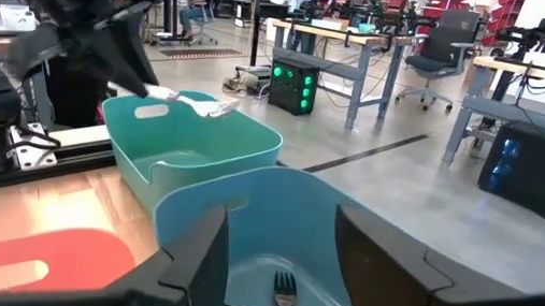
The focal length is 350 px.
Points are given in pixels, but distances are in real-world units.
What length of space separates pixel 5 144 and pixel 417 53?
4.23 m

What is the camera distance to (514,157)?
248.2 centimetres

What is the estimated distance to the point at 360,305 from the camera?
0.09 metres

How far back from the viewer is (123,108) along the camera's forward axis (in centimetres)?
54.9

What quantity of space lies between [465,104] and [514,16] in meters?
1.80

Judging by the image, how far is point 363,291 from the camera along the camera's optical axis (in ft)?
0.29

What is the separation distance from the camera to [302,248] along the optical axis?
1.319 feet

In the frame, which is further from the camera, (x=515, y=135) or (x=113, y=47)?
(x=515, y=135)

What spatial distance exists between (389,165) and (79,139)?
248.6cm

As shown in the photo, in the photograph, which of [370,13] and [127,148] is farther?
[370,13]

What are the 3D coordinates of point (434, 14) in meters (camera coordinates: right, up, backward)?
(1.815, 1.557, -4.089)

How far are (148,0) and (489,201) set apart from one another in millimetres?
2666

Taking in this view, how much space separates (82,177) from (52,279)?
31.2cm

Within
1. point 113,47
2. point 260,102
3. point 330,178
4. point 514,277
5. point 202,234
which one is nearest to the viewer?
point 202,234

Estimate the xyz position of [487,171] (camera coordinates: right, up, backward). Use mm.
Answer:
(1538, -133, -2618)

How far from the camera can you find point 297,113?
138.28 inches

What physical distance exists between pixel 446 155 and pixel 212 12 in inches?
166.31

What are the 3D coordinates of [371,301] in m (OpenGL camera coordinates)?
(0.023, -0.035, -0.084)

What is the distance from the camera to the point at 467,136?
10.622 feet

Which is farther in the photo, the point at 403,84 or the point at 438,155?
the point at 403,84

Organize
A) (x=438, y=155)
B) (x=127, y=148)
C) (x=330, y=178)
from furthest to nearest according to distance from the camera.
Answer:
(x=438, y=155)
(x=330, y=178)
(x=127, y=148)

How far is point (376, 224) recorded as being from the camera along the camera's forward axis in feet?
0.29

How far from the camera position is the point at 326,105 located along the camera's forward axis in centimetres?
393.9
